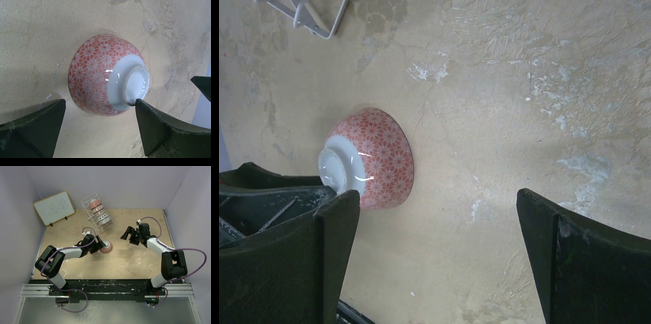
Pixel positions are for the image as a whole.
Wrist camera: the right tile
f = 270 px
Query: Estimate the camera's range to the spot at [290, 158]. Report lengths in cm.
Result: 43.5 cm
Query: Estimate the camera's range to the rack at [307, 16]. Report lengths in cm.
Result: 27.1 cm
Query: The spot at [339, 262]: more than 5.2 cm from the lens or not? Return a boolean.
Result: True
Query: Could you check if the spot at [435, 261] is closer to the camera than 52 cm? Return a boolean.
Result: True
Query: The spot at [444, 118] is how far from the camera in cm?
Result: 23.5 cm
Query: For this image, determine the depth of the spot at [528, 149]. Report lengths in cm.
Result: 19.7 cm
